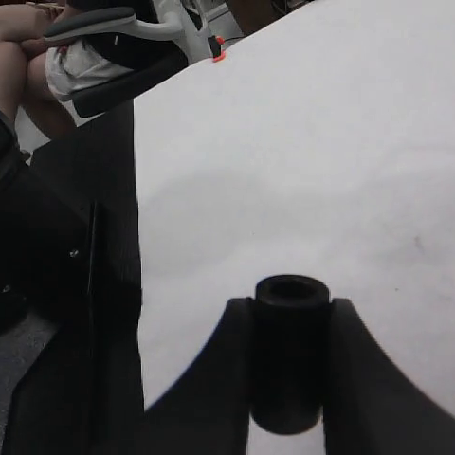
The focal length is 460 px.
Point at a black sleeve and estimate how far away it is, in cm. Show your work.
Location: (288, 352)
Opposite edges: (288, 434), (293, 275)
Size in the image = √((293 − 288)² + (434 − 275)²) = 159 px
Actual size ≈ 3.7 cm
Depth = focal length × actual size / size in the image = 460 × 3.7 / 159 = 10.7 cm
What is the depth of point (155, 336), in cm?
33.9
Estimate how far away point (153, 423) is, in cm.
7.0
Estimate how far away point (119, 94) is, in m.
1.64
